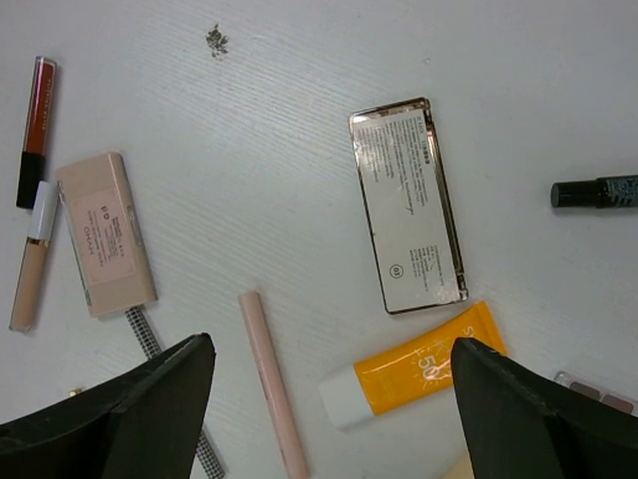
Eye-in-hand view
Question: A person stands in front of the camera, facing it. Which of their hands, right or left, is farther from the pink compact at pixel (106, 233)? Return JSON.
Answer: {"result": "left"}

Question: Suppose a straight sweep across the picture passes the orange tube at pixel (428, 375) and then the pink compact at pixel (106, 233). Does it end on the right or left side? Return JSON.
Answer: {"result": "left"}

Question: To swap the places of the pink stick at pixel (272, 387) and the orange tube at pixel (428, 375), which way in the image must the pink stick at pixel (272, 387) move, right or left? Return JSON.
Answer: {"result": "right"}

